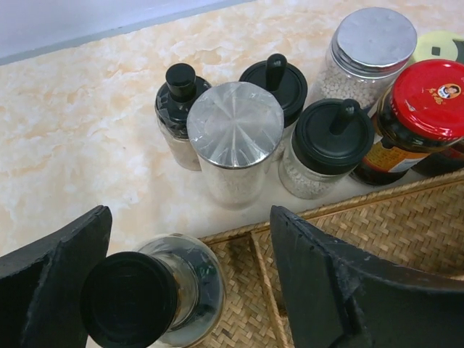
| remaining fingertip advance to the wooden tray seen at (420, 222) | 91 mm |
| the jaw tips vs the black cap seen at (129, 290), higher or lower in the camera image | Higher |
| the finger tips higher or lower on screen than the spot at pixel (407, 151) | Lower |
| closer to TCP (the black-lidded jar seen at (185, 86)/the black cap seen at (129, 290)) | The black cap |
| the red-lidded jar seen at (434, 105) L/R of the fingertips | Right |
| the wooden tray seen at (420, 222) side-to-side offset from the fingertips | Right by 243 mm |
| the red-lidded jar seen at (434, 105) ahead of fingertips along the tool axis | 103 mm |
